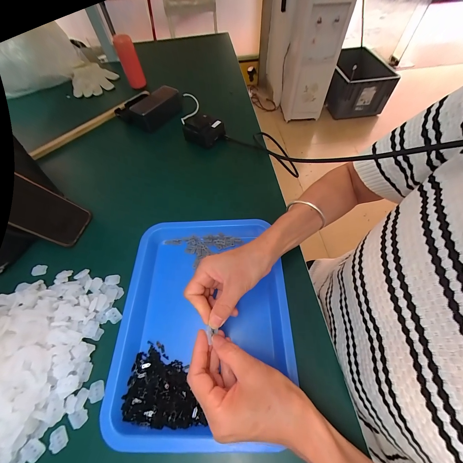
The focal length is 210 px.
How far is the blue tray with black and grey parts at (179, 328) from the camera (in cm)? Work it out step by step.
Opposite edges: (198, 221), (198, 452)
True span ~ 33.3 cm
Span in pixels = 452 - 221 = 231 px
Depth = focal length * true span / span in pixels = 210 * 33.3 / 231 = 30.3 cm
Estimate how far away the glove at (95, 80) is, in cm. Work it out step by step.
Opposite edges: (72, 78), (119, 78)
True span ~ 15.4 cm
Span in pixels = 119 - 72 = 47 px
Depth = focal length * true span / span in pixels = 210 * 15.4 / 47 = 68.8 cm
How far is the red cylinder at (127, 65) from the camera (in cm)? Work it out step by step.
Opposite edges: (119, 34), (139, 89)
True span ~ 17.5 cm
Span in pixels = sqrt((139 - 119)**2 + (89 - 34)**2) = 59 px
Depth = focal length * true span / span in pixels = 210 * 17.5 / 59 = 62.3 cm
